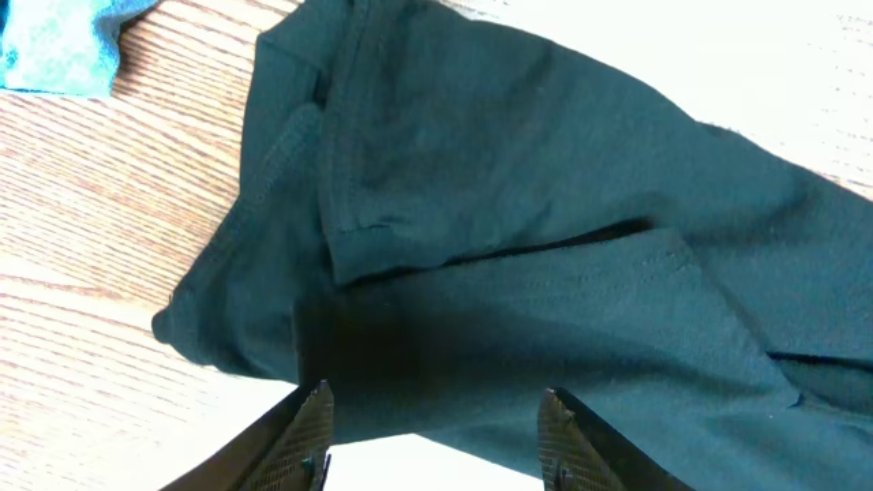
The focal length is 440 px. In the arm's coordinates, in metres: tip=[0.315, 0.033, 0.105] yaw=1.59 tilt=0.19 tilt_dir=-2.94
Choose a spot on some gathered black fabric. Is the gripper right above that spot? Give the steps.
Gathered black fabric: at (501, 236)
Where the gripper would land: (444, 261)
Offset right in the picture ~ 0.024 m
Offset up in the picture ~ 0.012 m
Picture right, in the arm's axes = (cos(yaw), sin(yaw)) = (cos(1.59), sin(1.59)) = (-0.019, 1.000)
Picture up, in the arm's axes = (-sin(yaw), cos(yaw)) = (-1.000, -0.019)
Move = offset right * picture right + offset up * picture up = 0.024 * (-0.019, 1.000) + 0.012 * (-1.000, -0.019) = (-0.012, 0.024) m
New position = tip + move = (0.315, 0.033) + (-0.012, 0.024) = (0.303, 0.057) m
Length of the move = sqrt((-0.012)**2 + 0.024**2) = 0.027 m
Lined up (within 0.02 m)? 0.027 >= 0.02, so no
